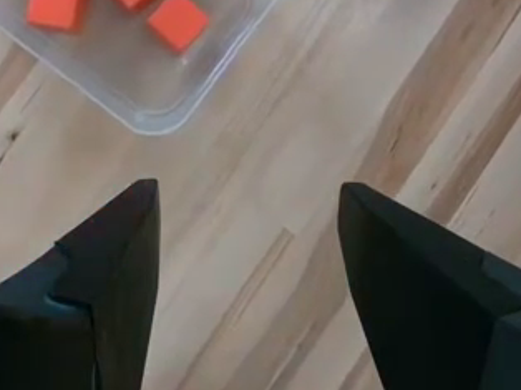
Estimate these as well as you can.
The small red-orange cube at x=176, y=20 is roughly 0.033 m across.
